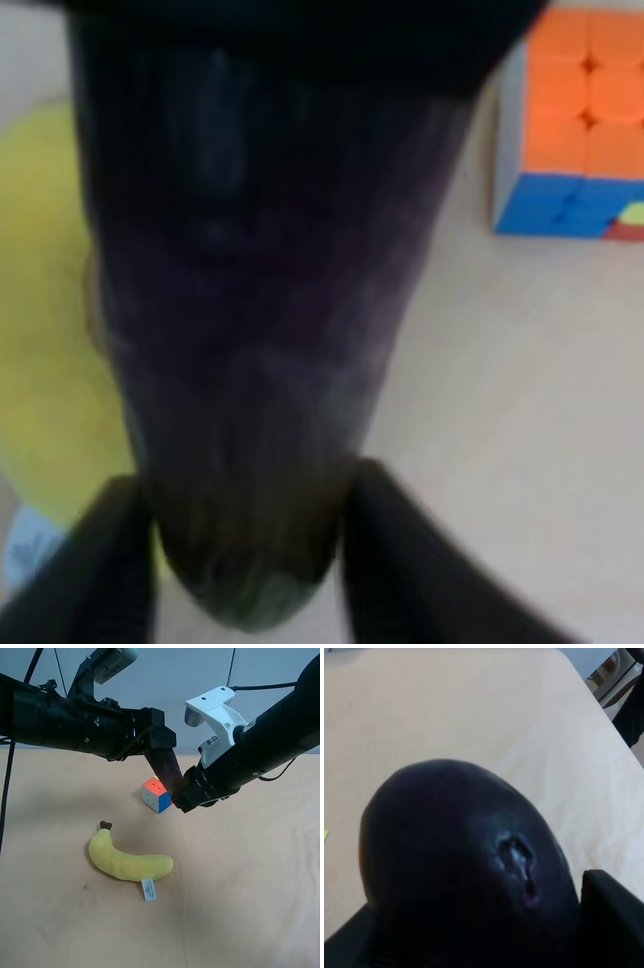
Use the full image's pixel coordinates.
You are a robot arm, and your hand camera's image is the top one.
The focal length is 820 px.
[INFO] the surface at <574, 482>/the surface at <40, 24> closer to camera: The surface at <574, 482>
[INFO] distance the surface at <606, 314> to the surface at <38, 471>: 193 millimeters
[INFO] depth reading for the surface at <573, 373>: 283 millimeters
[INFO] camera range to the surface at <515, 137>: 252 millimeters
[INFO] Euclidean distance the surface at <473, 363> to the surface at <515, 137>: 78 millimeters
